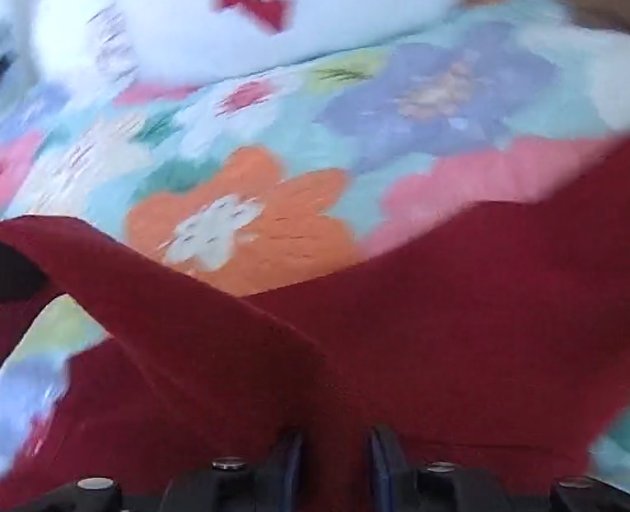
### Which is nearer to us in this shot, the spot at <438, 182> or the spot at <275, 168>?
spot at <438, 182>

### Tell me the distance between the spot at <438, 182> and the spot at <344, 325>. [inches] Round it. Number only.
4

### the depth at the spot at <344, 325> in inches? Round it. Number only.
9

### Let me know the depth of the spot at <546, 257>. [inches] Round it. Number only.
9

